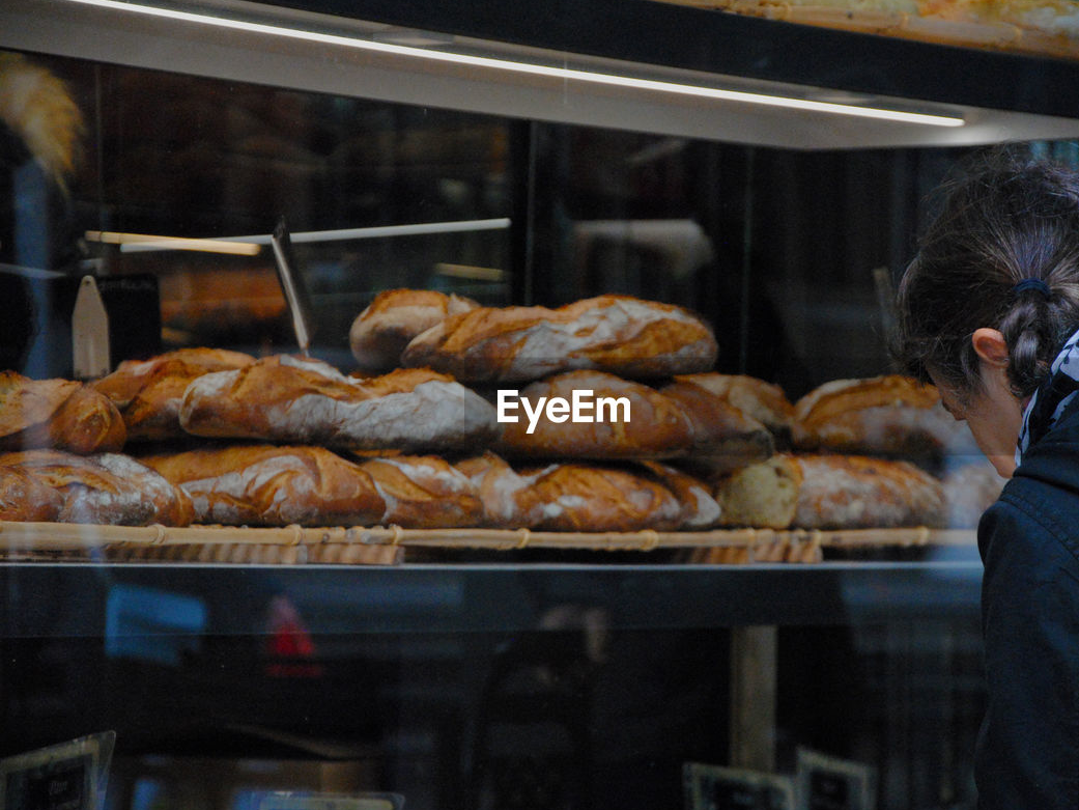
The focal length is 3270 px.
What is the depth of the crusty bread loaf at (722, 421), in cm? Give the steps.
Opposite edges: (660, 388), (766, 458)
Physical size ≈ 13.7 cm
Size in the image = √((766 - 660)² + (458 - 388)²) = 127 px
Distance = focal length × physical size / size in the image = 3270 × 13.7 / 127 = 352.7 cm
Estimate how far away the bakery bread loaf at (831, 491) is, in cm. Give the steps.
Opposite edges: (717, 491), (944, 491)
Physical size ≈ 24.7 cm
Size in the image = 944 - 717 = 227 px
Distance = focal length × physical size / size in the image = 3270 × 24.7 / 227 = 355.8 cm
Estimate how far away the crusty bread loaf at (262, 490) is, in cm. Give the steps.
Opposite edges: (142, 459), (384, 511)
Physical size ≈ 25.1 cm
Size in the image = √((384 - 142)² + (511 - 459)²) = 248 px
Distance = focal length × physical size / size in the image = 3270 × 25.1 / 248 = 331.0 cm
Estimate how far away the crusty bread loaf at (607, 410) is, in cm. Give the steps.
Opposite edges: (499, 417), (689, 417)
Physical size ≈ 20.0 cm
Size in the image = 689 - 499 = 190 px
Distance = focal length × physical size / size in the image = 3270 × 20.0 / 190 = 344.2 cm
